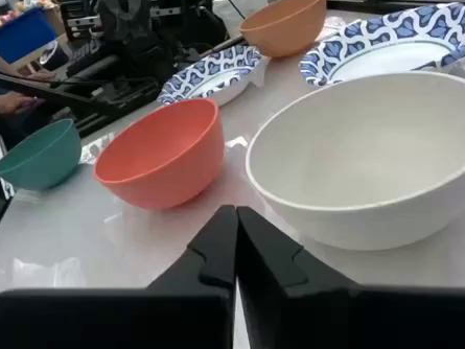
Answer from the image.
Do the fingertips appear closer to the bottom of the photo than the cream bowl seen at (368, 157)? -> yes
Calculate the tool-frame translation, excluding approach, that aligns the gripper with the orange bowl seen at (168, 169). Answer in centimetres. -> left by 3.9 cm and down by 5.6 cm
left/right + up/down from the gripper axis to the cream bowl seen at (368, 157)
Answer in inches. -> right by 4.8 in and down by 1.3 in
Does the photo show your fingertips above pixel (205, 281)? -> yes
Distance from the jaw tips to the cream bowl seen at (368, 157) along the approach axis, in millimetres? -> 155 mm
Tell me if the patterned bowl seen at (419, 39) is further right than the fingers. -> yes
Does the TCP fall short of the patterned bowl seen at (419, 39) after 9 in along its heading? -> yes
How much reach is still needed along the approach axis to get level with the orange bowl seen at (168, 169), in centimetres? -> 18.3 cm
